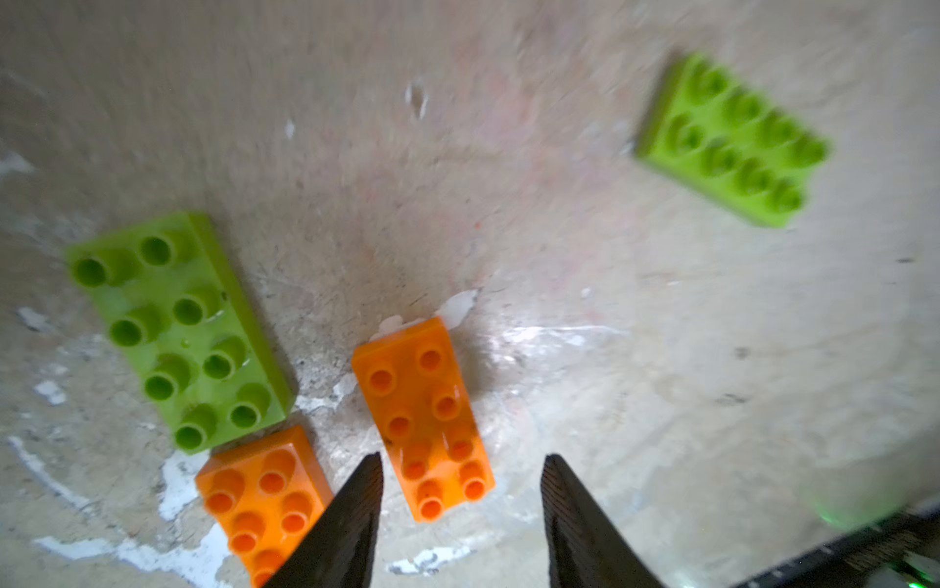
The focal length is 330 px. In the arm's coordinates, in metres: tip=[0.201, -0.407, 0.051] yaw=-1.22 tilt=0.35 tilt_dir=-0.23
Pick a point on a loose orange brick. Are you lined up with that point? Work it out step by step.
Loose orange brick: at (424, 416)
Where the gripper would land: (457, 441)
Error right in the image ≈ -0.011 m
Error up in the image ≈ 0.010 m
Image right, in the arm's axes = (cos(yaw), sin(yaw)) = (cos(-1.22), sin(-1.22)) = (0.344, -0.939)
Image up, in the arm's axes = (-sin(yaw), cos(yaw)) = (0.939, 0.344)
Move = error right × image right + error up × image up = -0.011 × (0.344, -0.939) + 0.010 × (0.939, 0.344) = (0.006, 0.014) m
Goal = tip + move = (0.201, -0.407) + (0.006, 0.014) = (0.207, -0.393) m
Distance to move = √(0.006² + 0.014²) = 0.015 m
Lined up (within 0.02 m)? 0.015 < 0.02, so yes
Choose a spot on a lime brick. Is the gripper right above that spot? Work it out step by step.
Lime brick: at (177, 330)
Where the gripper would land: (457, 441)
Error right in the image ≈ -0.079 m
Error up in the image ≈ 0.040 m
Image right, in the arm's axes = (cos(yaw), sin(yaw)) = (cos(-1.22), sin(-1.22)) = (0.344, -0.939)
Image up, in the arm's axes = (-sin(yaw), cos(yaw)) = (0.939, 0.344)
Move = error right × image right + error up × image up = -0.079 × (0.344, -0.939) + 0.040 × (0.939, 0.344) = (0.010, 0.088) m
Goal = tip + move = (0.201, -0.407) + (0.010, 0.088) = (0.211, -0.319) m
Distance to move = √(0.010² + 0.088²) = 0.089 m
Lined up (within 0.02 m)? 0.089 ≥ 0.02, so no
